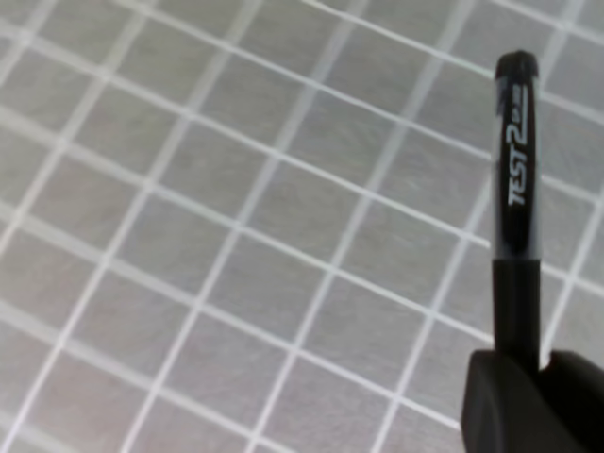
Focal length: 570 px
(1) please estimate depth for the spot at pixel (x=235, y=296)
(in m) A rough figure will do.
Solution: approximately 0.29 m
(2) What's the camera's distance to the spot at pixel (x=427, y=144) in m? A rough figure will do.
Solution: approximately 0.31 m
(3) What is the direct line distance between the spot at pixel (x=427, y=144) and the spot at pixel (x=436, y=192) in m? A rough figure will do.
Solution: approximately 0.03 m
(4) What's the 3D distance the spot at pixel (x=344, y=49) to the spot at pixel (x=235, y=296) in m? A rough figure will do.
Solution: approximately 0.15 m
(5) What's the depth to the spot at pixel (x=344, y=49) in m? A rough figure will do.
Solution: approximately 0.32 m
(6) Estimate how far from the lens the spot at pixel (x=359, y=201) is. (in m) A rough figure will do.
Solution: approximately 0.30 m
(7) In this picture, how far from the camera is the spot at pixel (x=436, y=192) in m? A rough figure will do.
Solution: approximately 0.30 m
